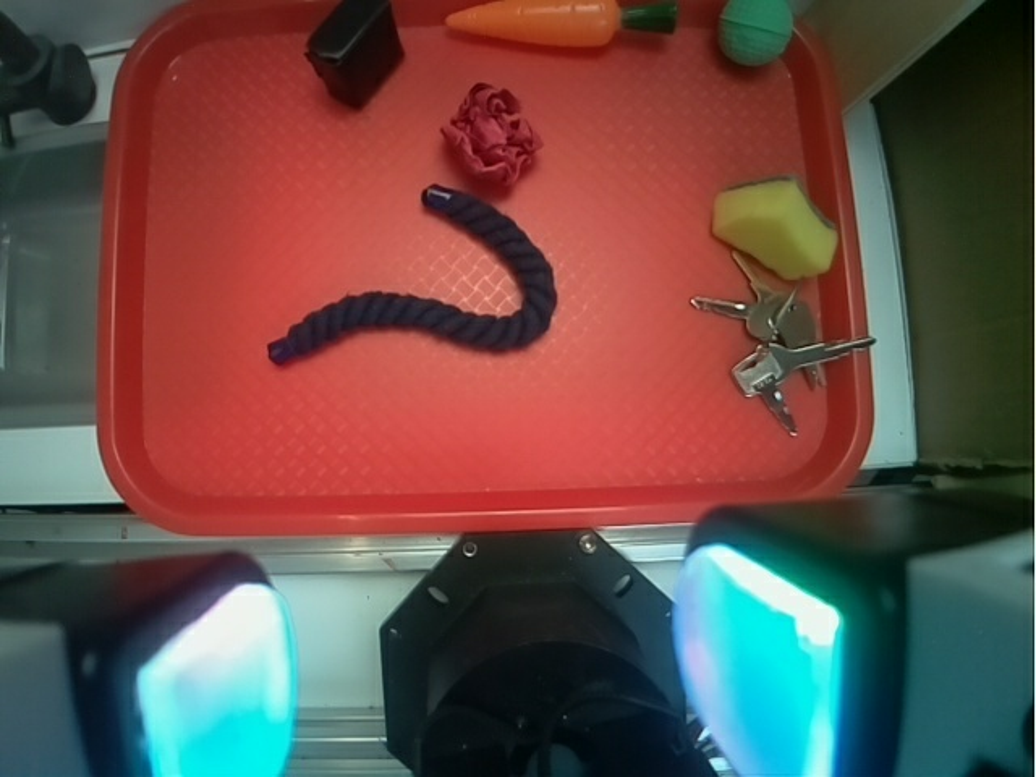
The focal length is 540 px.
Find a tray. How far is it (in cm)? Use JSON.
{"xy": [164, 420], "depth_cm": 27.7}
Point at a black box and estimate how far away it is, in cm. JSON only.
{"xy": [355, 49], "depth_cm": 25.5}
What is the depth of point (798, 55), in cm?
29.1
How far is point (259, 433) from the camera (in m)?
0.28
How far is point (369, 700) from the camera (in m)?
0.27
